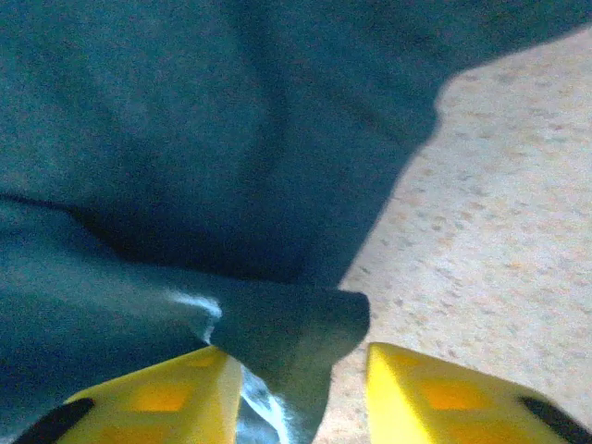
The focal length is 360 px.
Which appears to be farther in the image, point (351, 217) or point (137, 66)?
point (351, 217)

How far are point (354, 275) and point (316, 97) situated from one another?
63mm

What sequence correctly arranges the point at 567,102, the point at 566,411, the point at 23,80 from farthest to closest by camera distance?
the point at 566,411 → the point at 567,102 → the point at 23,80

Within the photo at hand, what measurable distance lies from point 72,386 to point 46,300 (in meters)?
0.036

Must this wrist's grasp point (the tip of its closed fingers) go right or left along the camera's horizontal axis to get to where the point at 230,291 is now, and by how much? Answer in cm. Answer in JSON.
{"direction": "left", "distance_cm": 1.9}

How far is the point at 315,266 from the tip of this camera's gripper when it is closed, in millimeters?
37

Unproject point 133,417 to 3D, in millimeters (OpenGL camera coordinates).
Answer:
(-27, -32, -59)

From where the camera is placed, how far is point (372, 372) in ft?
0.285

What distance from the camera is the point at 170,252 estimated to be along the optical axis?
11.7 centimetres

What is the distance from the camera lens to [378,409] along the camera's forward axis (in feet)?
0.268

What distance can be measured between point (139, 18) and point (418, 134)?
3.25 inches

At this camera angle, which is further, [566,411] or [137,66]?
[566,411]

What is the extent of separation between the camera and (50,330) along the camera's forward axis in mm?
117

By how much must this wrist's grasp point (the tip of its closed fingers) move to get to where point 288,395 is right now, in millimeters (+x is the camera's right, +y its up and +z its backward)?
(-4, -11, -3)

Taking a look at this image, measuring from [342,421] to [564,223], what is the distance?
0.124 m

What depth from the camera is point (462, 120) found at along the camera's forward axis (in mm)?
111

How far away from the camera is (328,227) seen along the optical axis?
0.117 meters

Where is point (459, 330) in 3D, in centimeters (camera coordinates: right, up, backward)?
(6.7, -4.4, -14.9)

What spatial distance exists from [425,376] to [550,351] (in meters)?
0.131

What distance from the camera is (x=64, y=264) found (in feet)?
0.347

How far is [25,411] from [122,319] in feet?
0.169

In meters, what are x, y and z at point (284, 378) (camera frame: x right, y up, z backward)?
(-0.003, -0.039, -0.092)

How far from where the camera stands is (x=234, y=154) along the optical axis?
0.344 ft

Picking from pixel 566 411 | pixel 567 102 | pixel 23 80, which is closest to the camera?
pixel 23 80

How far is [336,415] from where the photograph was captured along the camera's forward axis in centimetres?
16.2

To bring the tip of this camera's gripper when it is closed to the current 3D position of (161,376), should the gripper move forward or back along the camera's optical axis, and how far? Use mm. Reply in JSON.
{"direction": "back", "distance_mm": 21}

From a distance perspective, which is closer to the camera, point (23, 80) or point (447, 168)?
point (23, 80)
